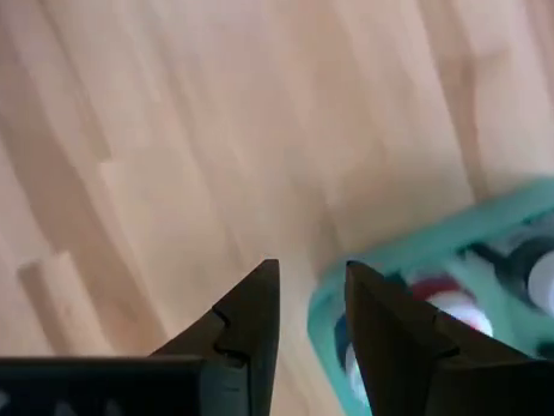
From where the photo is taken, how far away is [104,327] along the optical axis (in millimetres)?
274

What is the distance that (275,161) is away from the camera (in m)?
0.25

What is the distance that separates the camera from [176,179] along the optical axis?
0.25 m

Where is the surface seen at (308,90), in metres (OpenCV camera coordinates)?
(0.019, -0.072, 0.240)

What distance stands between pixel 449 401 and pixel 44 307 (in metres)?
0.29

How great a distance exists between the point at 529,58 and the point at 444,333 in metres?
0.23

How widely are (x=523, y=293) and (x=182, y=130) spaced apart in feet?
0.68

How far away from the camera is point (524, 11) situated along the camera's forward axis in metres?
0.23

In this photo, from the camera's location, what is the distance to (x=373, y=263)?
241 millimetres

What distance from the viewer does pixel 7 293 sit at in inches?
10.81

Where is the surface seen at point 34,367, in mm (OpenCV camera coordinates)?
(-22, 14, 35)

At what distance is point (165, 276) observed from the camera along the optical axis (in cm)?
26.5

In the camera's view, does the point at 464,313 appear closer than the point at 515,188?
Yes

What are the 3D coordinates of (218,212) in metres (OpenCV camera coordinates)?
(-0.038, 0.003, 0.256)

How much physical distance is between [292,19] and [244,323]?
0.21m

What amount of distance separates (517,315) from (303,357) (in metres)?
0.15

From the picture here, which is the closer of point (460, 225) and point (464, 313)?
point (464, 313)

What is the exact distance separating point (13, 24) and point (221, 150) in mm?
153

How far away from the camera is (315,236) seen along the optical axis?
0.25 m

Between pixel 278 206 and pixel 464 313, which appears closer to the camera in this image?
pixel 464 313

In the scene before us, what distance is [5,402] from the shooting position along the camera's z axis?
0.04 meters
